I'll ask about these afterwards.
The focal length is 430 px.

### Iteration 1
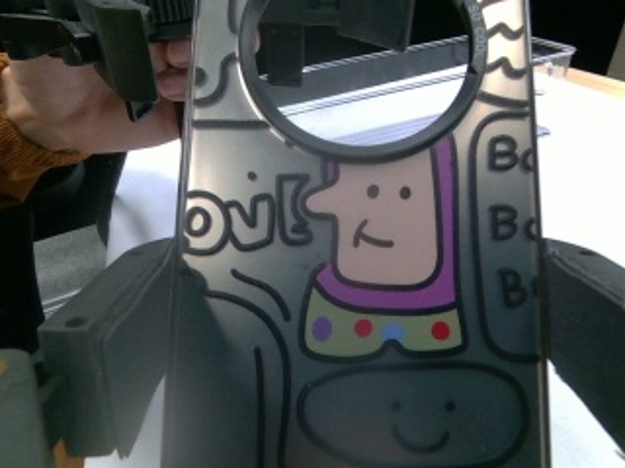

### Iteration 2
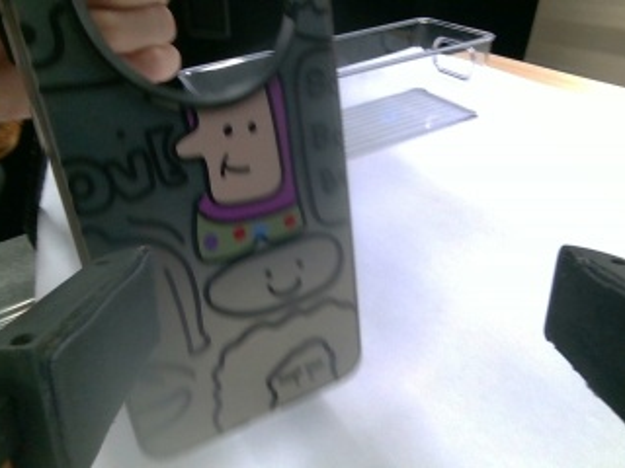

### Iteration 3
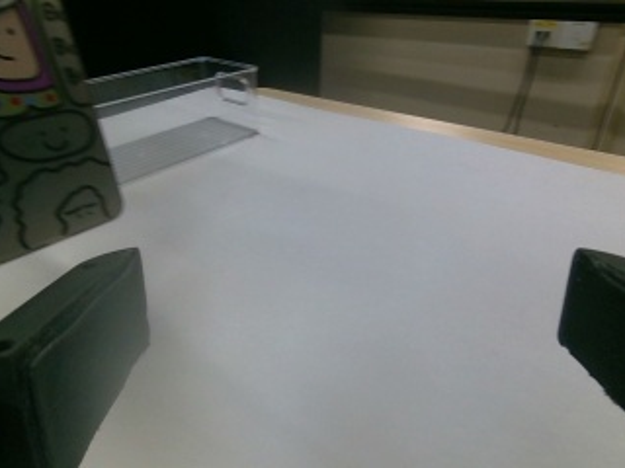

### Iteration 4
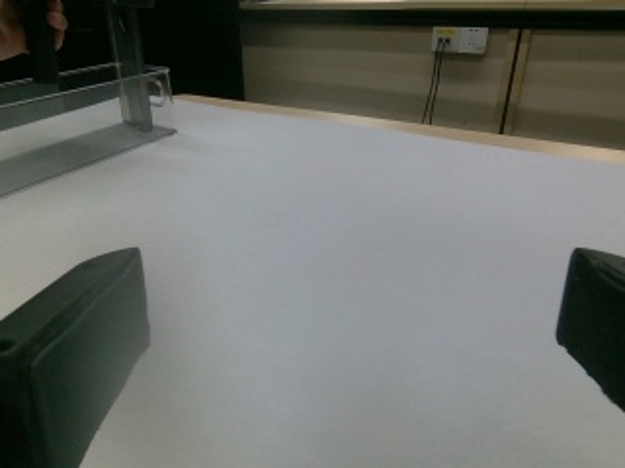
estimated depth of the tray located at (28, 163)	37.6 cm
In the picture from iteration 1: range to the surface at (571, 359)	7.6 cm
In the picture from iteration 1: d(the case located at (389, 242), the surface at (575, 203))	27.5 cm
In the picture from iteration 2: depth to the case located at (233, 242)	12.2 cm
